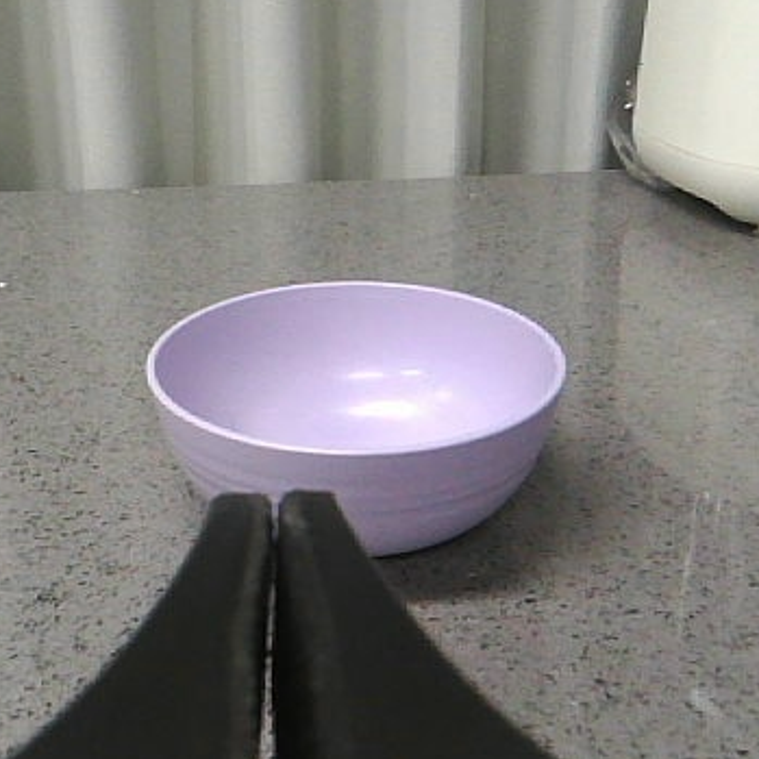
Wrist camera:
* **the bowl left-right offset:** Right by 45 mm
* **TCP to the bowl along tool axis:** 257 mm
